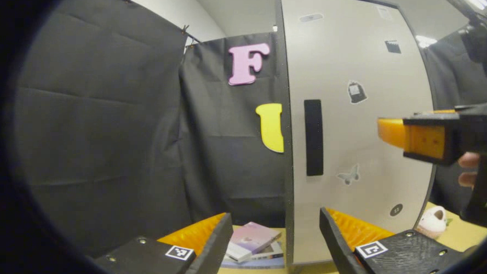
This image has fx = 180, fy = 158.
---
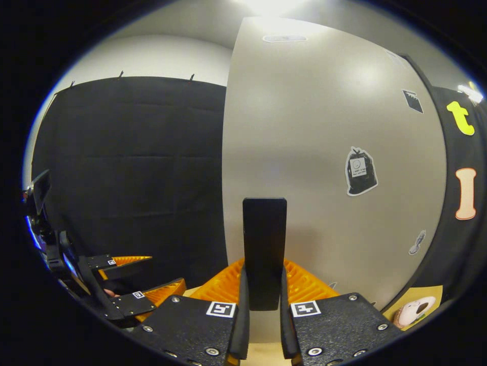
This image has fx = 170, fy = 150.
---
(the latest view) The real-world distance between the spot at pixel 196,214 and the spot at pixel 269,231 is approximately twenty-two inches.
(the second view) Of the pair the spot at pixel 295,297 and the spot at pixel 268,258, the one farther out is the spot at pixel 268,258.
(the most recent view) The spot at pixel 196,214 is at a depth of twenty-four inches.
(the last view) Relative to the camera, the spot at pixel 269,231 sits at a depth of four inches.
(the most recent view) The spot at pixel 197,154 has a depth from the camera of twenty-five inches.
